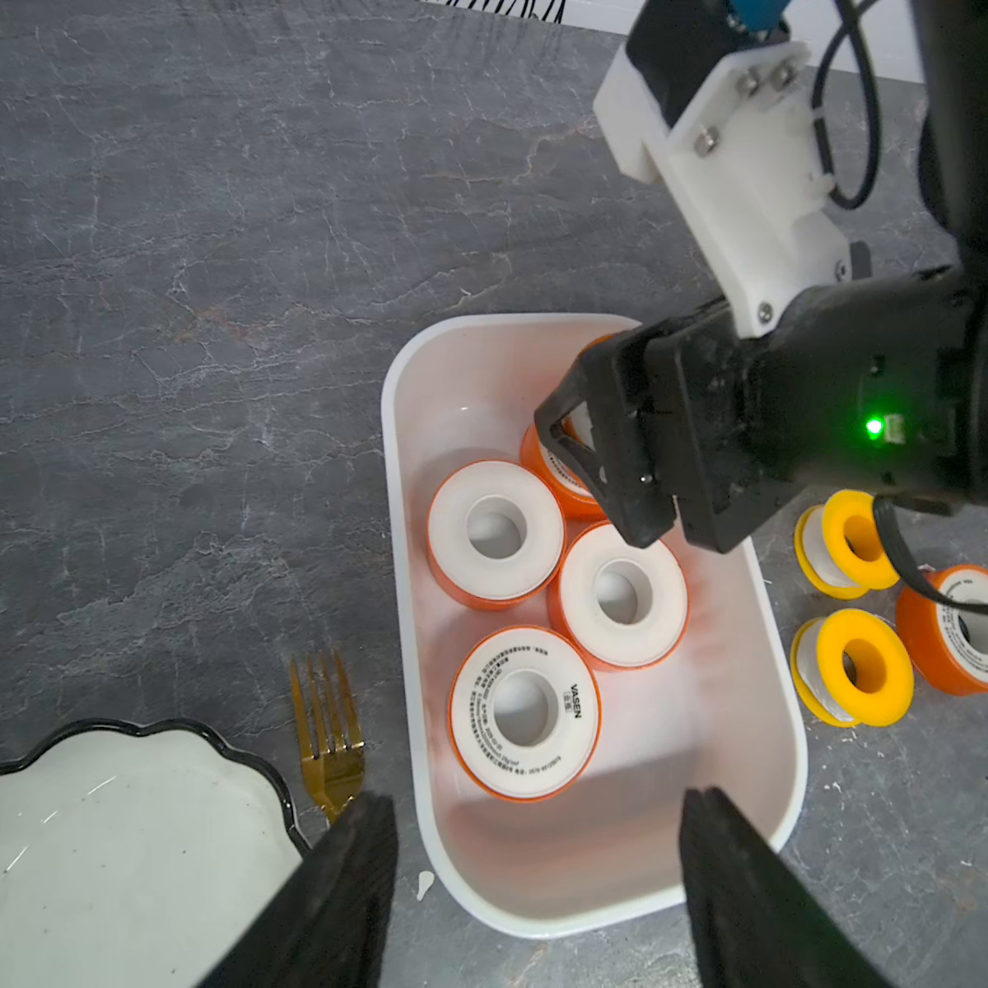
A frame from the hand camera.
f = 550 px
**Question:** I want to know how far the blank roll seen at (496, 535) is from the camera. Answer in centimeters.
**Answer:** around 28.9 cm

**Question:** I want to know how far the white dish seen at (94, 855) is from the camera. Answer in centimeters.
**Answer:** around 21.7 cm

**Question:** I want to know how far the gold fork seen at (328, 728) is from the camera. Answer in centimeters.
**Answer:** around 25.5 cm

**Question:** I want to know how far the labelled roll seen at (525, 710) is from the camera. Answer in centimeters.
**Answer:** around 25.9 cm

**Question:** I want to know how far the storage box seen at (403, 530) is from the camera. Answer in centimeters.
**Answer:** around 23.0 cm

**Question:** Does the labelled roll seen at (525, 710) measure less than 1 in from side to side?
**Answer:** no

